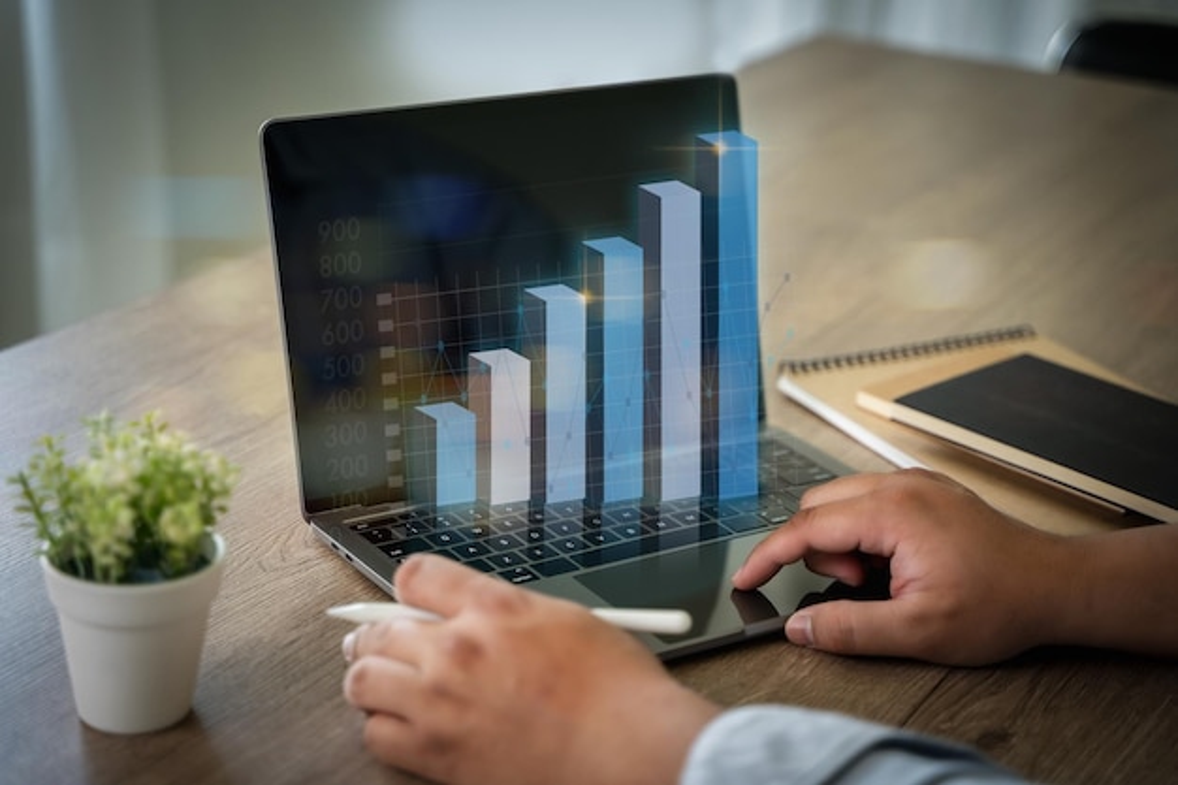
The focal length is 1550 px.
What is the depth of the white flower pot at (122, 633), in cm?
77.8
